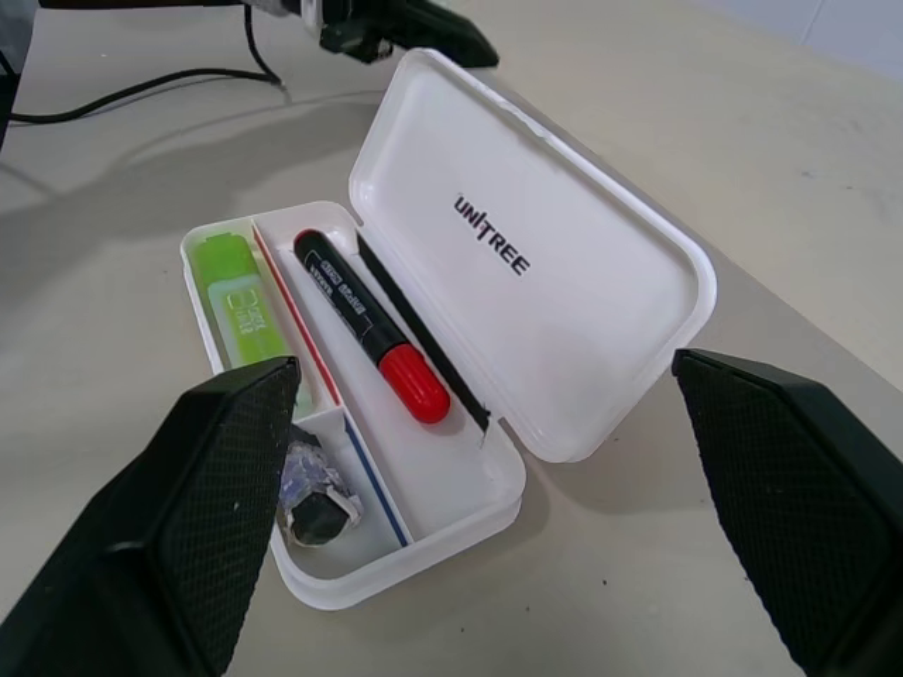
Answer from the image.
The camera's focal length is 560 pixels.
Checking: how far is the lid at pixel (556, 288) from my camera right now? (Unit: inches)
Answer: About 7.7 in
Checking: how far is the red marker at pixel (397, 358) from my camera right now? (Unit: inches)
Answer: About 8.8 in
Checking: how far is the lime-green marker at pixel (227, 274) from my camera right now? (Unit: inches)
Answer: About 10.0 in
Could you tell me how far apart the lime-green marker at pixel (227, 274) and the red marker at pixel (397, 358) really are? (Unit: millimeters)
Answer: About 94 mm
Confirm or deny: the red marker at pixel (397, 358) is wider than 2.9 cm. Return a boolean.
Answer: False
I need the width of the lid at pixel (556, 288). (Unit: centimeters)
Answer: About 9.1 cm
